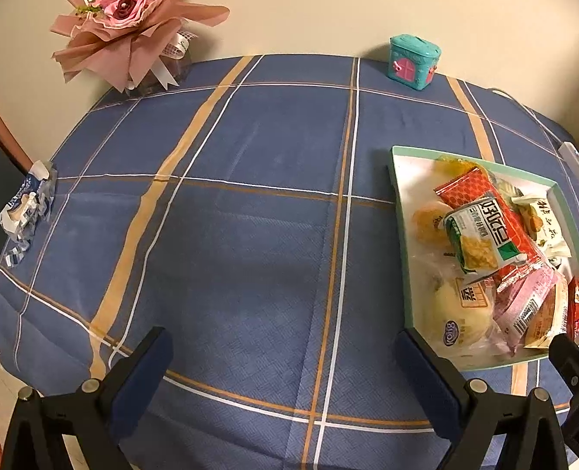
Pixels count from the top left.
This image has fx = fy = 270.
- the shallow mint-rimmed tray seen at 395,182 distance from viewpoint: 25.2 centimeters
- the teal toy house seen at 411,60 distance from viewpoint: 34.1 centimeters
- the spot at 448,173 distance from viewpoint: 26.5 centimeters
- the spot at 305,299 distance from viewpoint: 22.4 centimeters
